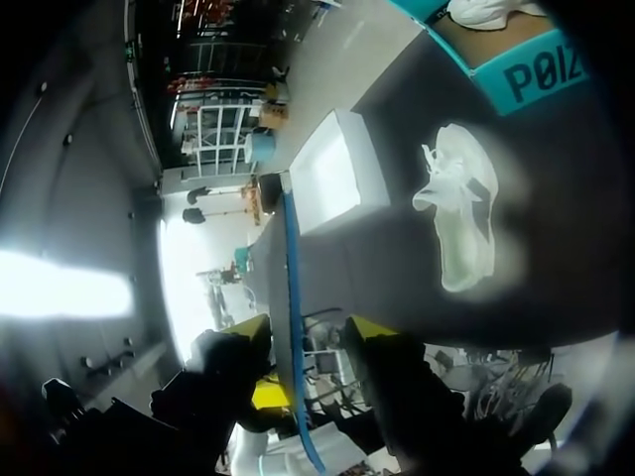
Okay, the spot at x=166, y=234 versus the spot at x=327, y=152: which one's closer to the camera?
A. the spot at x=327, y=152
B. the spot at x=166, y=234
A. the spot at x=327, y=152
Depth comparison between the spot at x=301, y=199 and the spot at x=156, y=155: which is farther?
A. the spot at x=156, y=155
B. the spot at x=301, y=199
A. the spot at x=156, y=155
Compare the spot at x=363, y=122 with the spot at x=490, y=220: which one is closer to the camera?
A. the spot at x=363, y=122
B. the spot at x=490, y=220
B. the spot at x=490, y=220
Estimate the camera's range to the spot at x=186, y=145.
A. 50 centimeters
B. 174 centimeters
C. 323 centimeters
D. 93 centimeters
C. 323 centimeters
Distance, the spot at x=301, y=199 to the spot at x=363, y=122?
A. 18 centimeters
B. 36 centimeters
B. 36 centimeters
